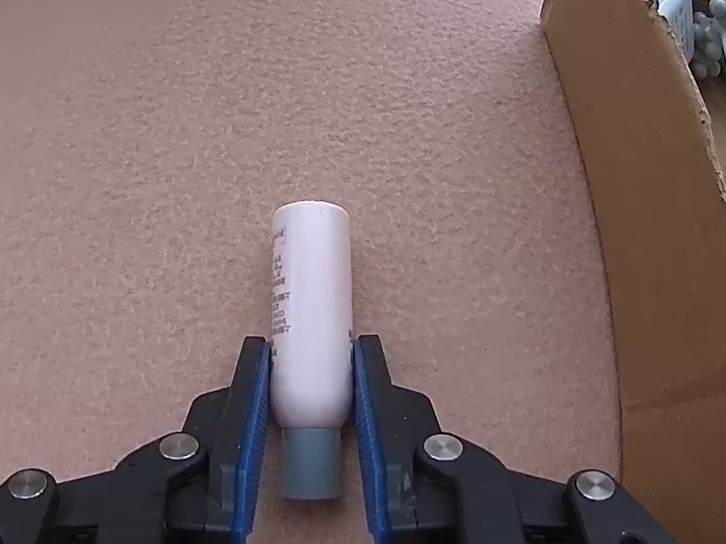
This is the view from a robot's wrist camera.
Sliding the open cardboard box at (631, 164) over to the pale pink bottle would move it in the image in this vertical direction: down.
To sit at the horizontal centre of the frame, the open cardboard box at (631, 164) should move left.
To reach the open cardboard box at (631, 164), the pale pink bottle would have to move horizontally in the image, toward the right.
